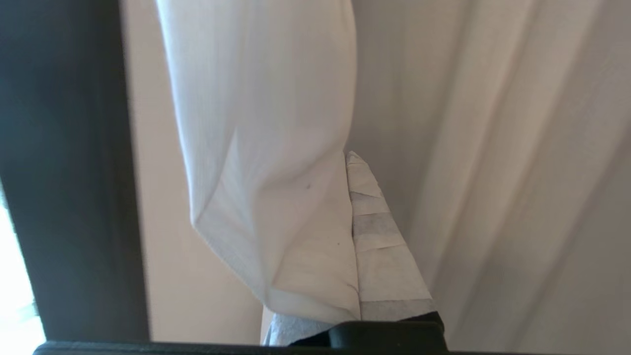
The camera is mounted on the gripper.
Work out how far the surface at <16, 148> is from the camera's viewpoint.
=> 11.1 in
